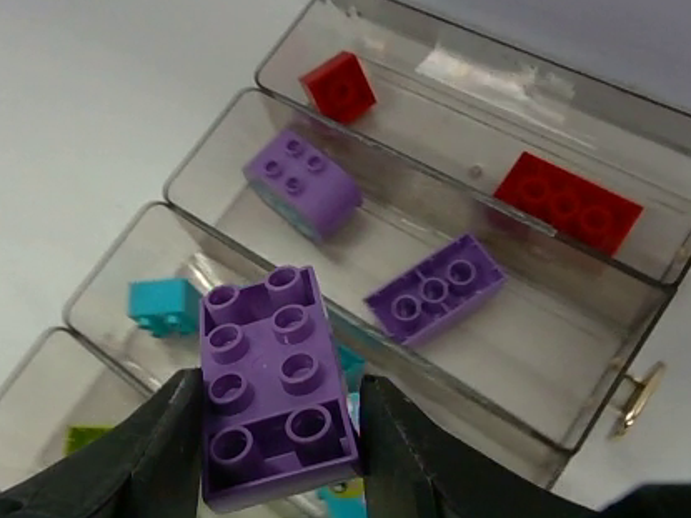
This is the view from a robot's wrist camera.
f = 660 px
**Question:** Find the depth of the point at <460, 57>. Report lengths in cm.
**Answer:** 40.0 cm

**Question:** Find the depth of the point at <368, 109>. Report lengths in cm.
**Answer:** 39.8 cm

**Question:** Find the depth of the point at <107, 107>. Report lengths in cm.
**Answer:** 43.2 cm

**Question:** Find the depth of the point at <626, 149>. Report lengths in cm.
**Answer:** 36.4 cm

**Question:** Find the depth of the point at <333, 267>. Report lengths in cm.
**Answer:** 36.2 cm

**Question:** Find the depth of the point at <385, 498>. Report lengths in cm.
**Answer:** 9.9 cm

